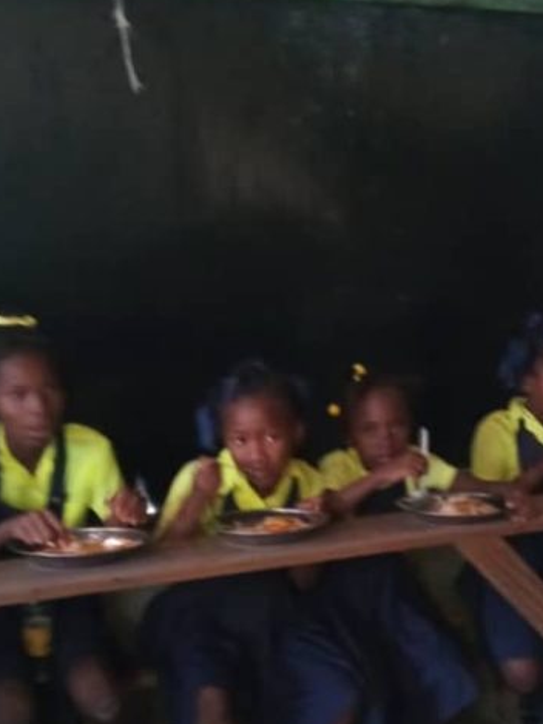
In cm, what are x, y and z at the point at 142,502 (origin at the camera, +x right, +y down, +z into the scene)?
(-31, 34, 287)

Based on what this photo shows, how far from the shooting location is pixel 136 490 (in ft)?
9.80

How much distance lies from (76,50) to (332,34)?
78cm

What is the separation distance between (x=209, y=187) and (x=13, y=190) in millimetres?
557

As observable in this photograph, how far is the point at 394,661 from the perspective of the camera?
10.6ft

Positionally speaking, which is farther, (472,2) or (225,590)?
(472,2)

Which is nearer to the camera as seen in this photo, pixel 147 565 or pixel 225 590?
pixel 147 565

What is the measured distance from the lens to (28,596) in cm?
241

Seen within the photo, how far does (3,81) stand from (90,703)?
5.46ft

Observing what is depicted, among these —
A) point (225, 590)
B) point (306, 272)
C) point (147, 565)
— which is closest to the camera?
point (147, 565)

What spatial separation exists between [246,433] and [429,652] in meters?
0.85

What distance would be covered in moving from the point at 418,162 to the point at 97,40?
105cm

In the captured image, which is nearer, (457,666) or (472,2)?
(457,666)

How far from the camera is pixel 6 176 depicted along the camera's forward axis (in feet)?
10.9

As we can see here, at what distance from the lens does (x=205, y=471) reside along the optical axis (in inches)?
113

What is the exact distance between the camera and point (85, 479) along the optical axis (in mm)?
3088

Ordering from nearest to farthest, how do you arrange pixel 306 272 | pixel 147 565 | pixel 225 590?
pixel 147 565
pixel 225 590
pixel 306 272

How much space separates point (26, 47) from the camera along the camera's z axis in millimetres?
3317

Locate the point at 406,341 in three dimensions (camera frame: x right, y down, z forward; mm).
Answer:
(439, -64, 3811)

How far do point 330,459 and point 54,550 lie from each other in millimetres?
987

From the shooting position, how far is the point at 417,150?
3.78 meters

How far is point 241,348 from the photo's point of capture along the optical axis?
3603mm

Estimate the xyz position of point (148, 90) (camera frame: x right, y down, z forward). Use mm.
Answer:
(-336, -753, 3450)
